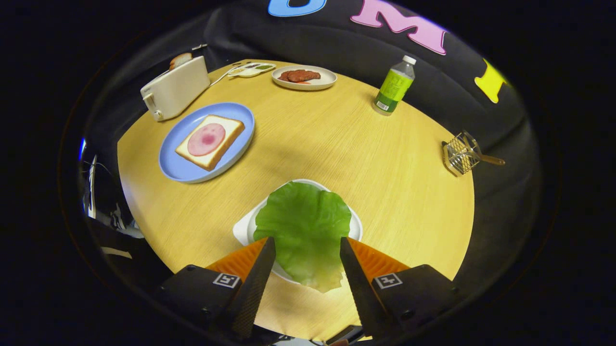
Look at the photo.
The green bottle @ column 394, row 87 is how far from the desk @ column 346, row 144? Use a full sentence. A straight line from the desk @ column 346, row 144 to the green bottle @ column 394, row 87 would be 21.6 centimeters long.
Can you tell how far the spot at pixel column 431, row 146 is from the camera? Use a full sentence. Relative to the camera, the spot at pixel column 431, row 146 sits at a depth of 32.2 centimeters.
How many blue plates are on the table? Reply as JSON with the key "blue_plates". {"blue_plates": 1}
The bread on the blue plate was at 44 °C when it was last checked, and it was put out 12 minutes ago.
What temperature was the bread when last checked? The bread was at 44 °C when it was last checked.
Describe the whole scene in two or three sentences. A robot gripper with two dark fingers and orange pads reaches over a light wooden table, with a green lettuce leaf on a white dish in front of it. Around the table are a blue plate holding a slice of bread with a pink round slice on top, a white toaster, a plate of reddish-brown food, a bottle with a green label and a metal wire basket. The background is dark, with parts of some large colourful letters near the top.
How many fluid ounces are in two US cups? There are 16 US fluid ounces in two US cups.
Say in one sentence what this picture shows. A gripper is held over a table set with sandwich ingredients, including a lettuce leaf and a slice of bread with a pink topping.
